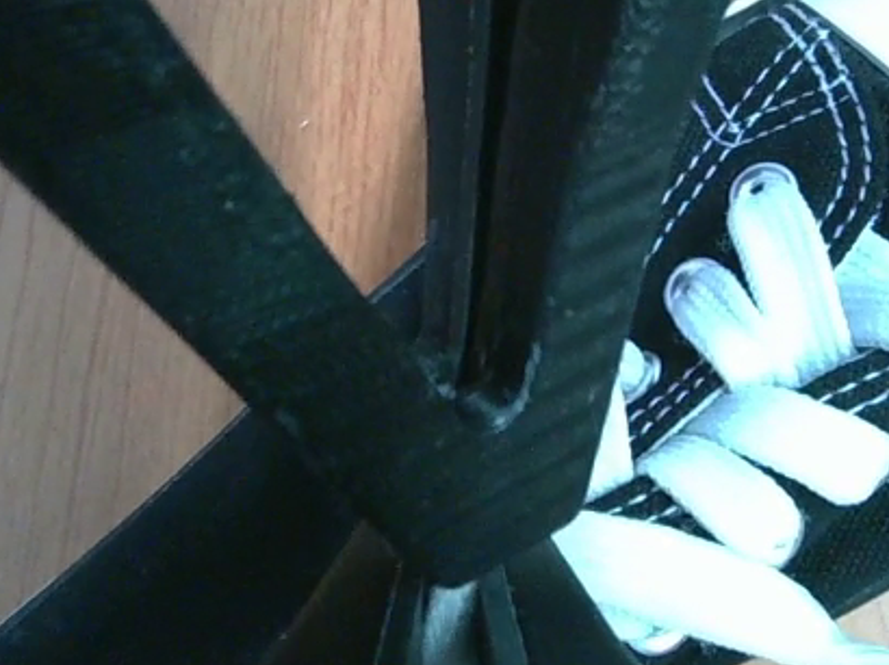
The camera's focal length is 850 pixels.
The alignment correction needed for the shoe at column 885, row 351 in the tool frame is 5 centimetres to the right and 1 centimetre up.
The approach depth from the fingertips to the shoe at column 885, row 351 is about 2 centimetres.
